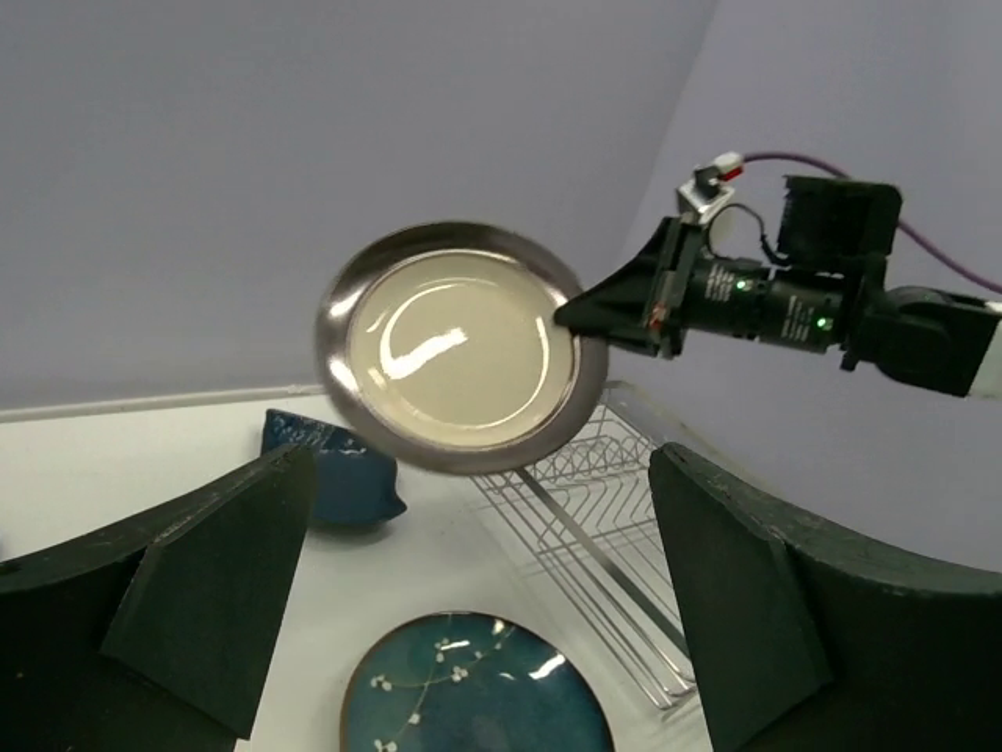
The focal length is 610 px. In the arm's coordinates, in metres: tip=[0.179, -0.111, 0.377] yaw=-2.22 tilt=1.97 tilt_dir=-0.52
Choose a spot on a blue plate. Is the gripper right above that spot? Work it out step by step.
Blue plate: pixel (467, 682)
Spot straight below the gripper: below the picture
Error right in the picture ≈ 0.080 m
Error up in the picture ≈ 0.216 m
Picture right, in the arm's axes = (cos(yaw), sin(yaw)) = (cos(-2.22), sin(-2.22)) = (-0.605, -0.797)
Picture up, in the arm's axes = (-sin(yaw), cos(yaw)) = (0.797, -0.605)
Move = error right × picture right + error up × picture up = 0.080 × (-0.605, -0.797) + 0.216 × (0.797, -0.605) = (0.124, -0.194) m
Goal = tip + move = (0.179, -0.111) + (0.124, -0.194) = (0.303, -0.305) m
Length of the move = √(0.124² + (-0.194)²) = 0.230 m
Lined up (within 0.02 m)? 0.230 ≥ 0.02, so no
